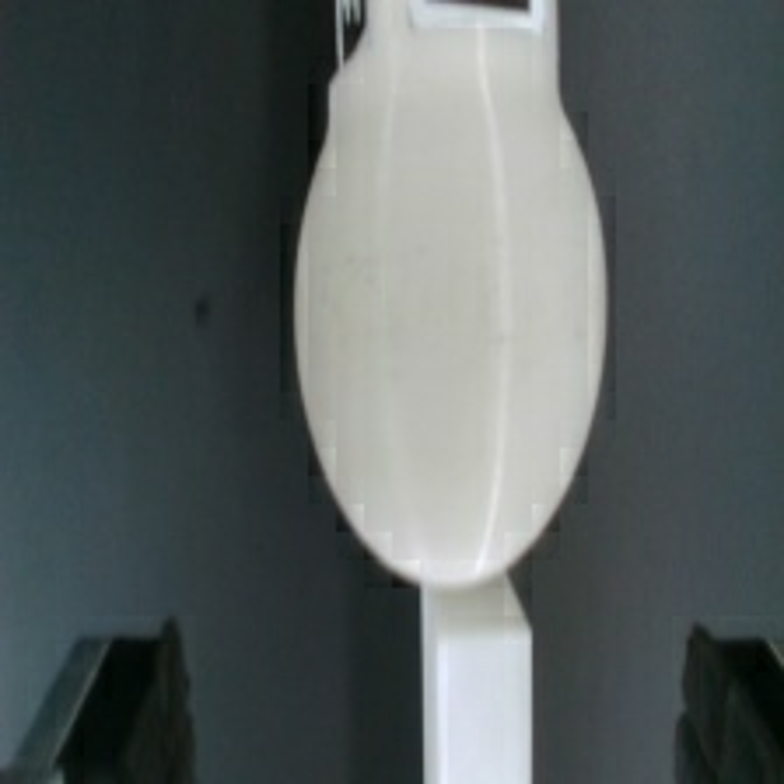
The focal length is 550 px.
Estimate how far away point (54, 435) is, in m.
0.137
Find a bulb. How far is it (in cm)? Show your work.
Position in the image: (442, 299)
Opposite edges: (295, 294), (603, 294)
Span in pixels = 603 - 295 = 308 px
Real span ≈ 5.3 cm
Depth = focal length * real span / span in pixels = 550 * 5.3 / 308 = 9.5 cm
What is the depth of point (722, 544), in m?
0.154
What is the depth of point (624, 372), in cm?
14.7
